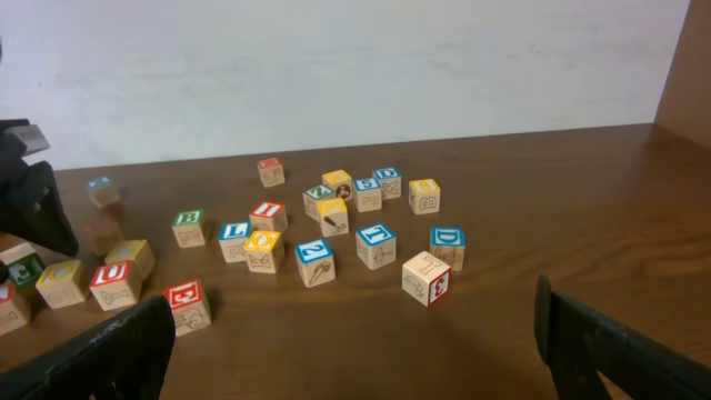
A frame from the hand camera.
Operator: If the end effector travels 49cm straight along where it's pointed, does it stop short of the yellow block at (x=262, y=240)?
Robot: no
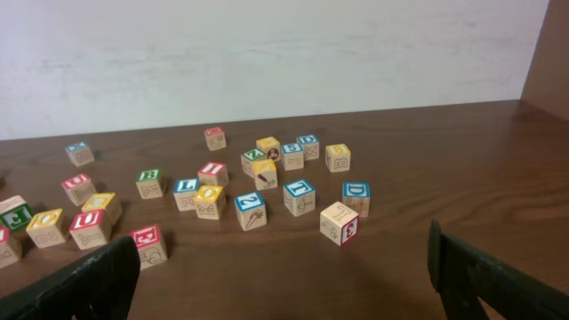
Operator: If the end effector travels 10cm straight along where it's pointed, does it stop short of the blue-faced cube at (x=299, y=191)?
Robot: yes
